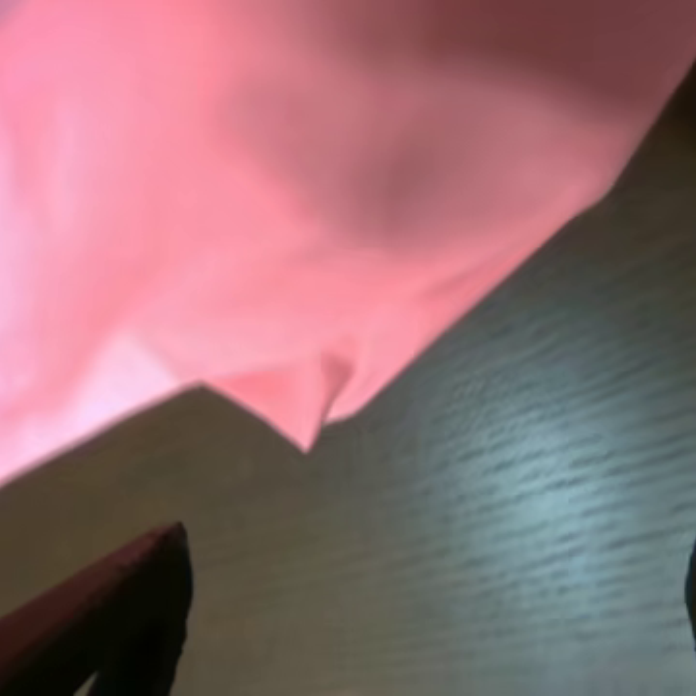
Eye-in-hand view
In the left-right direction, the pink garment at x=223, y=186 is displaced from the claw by 5.5 cm to the left.
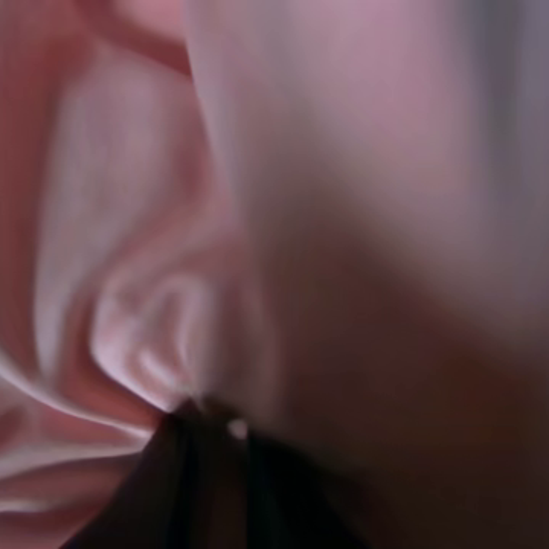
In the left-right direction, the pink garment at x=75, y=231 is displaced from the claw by 2.6 cm to the left.
